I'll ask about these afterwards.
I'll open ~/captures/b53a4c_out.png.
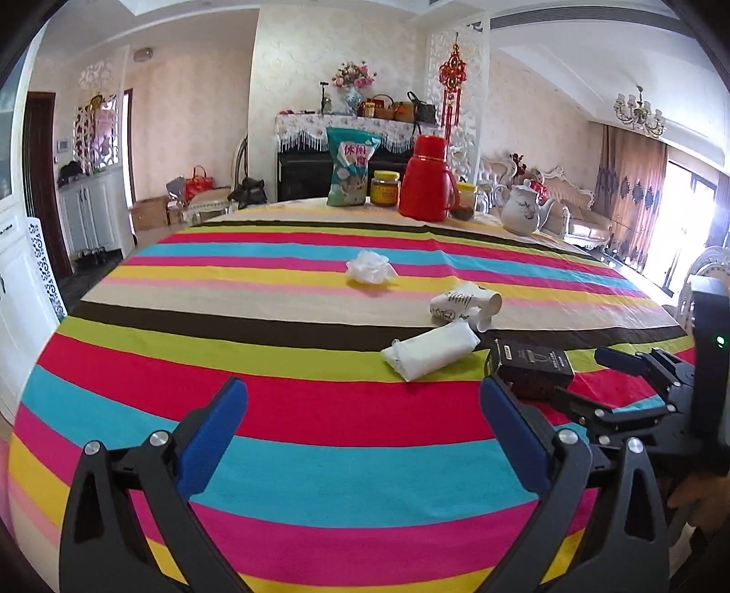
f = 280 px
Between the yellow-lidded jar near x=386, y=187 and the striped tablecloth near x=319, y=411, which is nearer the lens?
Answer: The striped tablecloth
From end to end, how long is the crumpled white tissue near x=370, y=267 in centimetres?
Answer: Approx. 6.8 centimetres
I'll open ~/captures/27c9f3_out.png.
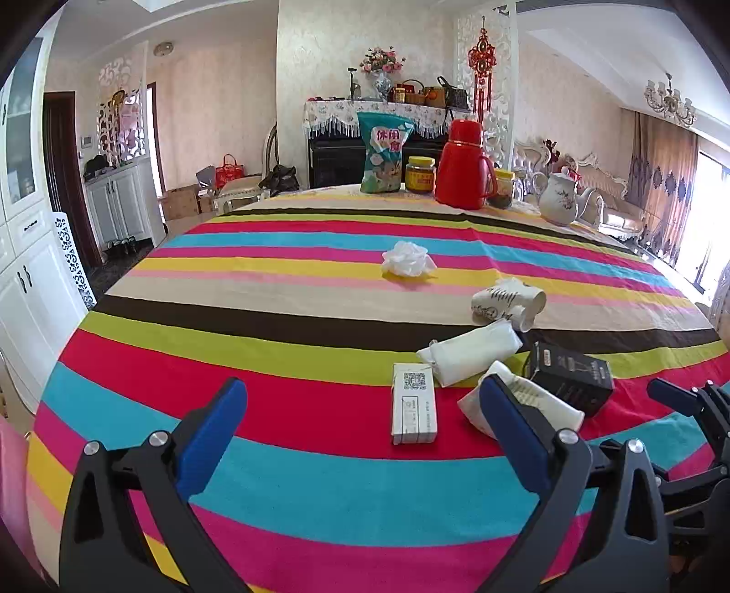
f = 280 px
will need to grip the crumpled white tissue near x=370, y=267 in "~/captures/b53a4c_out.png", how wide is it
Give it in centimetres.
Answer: Approx. 4.6 centimetres
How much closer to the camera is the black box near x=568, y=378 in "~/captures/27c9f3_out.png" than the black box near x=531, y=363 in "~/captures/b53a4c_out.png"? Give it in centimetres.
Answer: 4.2 centimetres
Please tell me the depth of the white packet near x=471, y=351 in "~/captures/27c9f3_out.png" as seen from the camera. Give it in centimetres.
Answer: Approx. 22.5 centimetres
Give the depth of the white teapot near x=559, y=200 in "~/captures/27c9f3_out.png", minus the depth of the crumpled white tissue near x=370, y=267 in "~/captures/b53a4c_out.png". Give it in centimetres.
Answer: 21.0 centimetres
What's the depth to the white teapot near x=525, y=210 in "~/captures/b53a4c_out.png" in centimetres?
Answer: Approx. 67.7 centimetres
